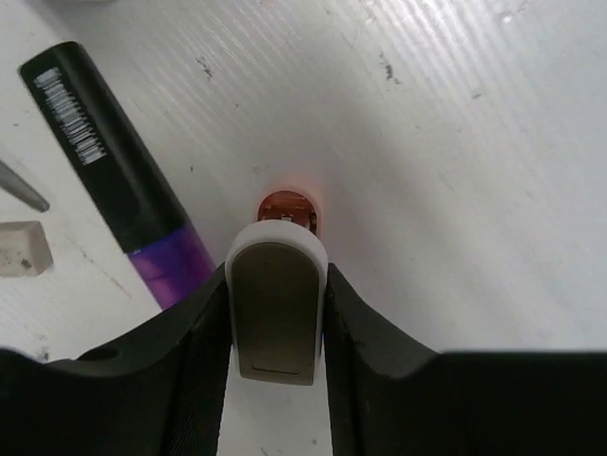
How far from the camera would you say the spot at [113, 72] is? -> 156 mm
Roughly how far is the spot at [217, 321] from the spot at [60, 244] in the actual scene? -> 107 mm
Compare the depth of the spot at [217, 321] and the spot at [60, 244]; which is closer to the camera? -> the spot at [217, 321]
Distance from the spot at [241, 345] to the spot at [495, 113]? -> 112 mm
Camera distance of the spot at [246, 426]? -> 217 mm
Report the point-to-point distance between the spot at [332, 306] and the spot at [246, 426]. -> 132 mm
Which is nearest the camera out of the spot at [332, 306] and the spot at [241, 345]? -> the spot at [332, 306]
What distance is the spot at [495, 113] from the camera at? -> 151 mm
